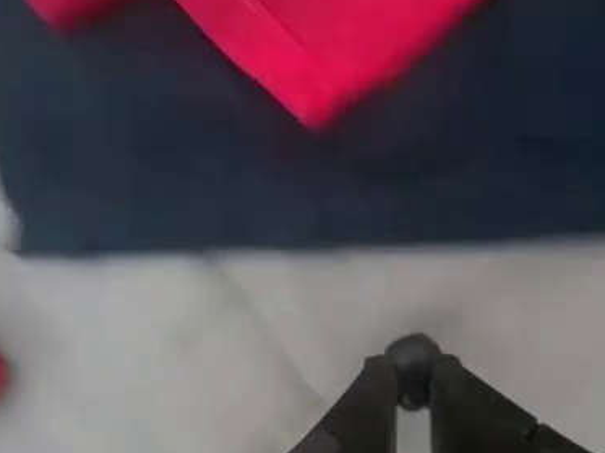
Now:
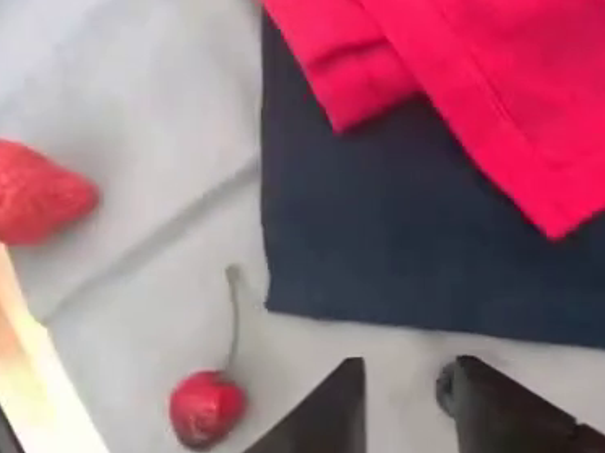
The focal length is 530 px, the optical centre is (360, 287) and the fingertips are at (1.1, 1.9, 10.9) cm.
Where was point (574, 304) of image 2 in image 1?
[354, 203]
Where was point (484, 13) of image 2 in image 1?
out of view
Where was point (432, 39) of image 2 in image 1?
out of view
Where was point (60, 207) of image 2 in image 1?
out of view
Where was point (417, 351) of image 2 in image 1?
[196, 281]
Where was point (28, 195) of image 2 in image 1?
out of view
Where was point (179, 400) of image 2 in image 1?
out of view
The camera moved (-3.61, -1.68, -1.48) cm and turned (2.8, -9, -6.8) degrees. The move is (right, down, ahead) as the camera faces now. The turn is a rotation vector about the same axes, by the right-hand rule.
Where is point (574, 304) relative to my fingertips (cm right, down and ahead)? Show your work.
In image 1: (354, 203)
Lens distortion: small
Corrected for the turn = (354, 203) rotated by (-2.8, 9, 6.8) degrees = (446, 233)
Disparity in x = 446 - 574 = -128 px
Pixels from centre = 446 - 360 = 86 px
Depth = (focal length * move right - pixels from centre * move ahead) / disparity = (530 * (-3.61) - 86 * (-1.48)) / (-128) = (-1913.3 - (-127.28)) / (-128) = -1786.02 / (-128) = 14.0 cm
Right of the camera = (x - centre x) * depth / focal length = (574 - 360) * 14.0 / 530 = 5.7 cm
Down from the camera = (y - centre y) * depth / focal length = (304 - 287) * 14.0 / 530 = 0.4 cm
Offset = (right, down, depth) - fingertips = (5.7, 0.4, 14.0) - (1.1, 1.9, 10.9) = (4.6, -1.5, 3.1) cm
Between the fingers? no
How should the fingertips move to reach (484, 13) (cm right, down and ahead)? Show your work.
In image 1: out of view, so can't triangulate
Depth: about 12.9 cm
Right of the camera = (x - centre x) * depth / focal length = (484 - 360) * 12.9 / 530 = 3.0 cm
Down from the camera = (y - centre y) * depth / focal length = (13 - 287) * 12.9 / 530 = -6.7 cm
Offset = (right, down, depth) - fingertips = (3.0, -6.7, 12.9) - (1.1, 1.9, 10.9) = (1.9, -8.6, 2.0) cm
Between the fingers? no
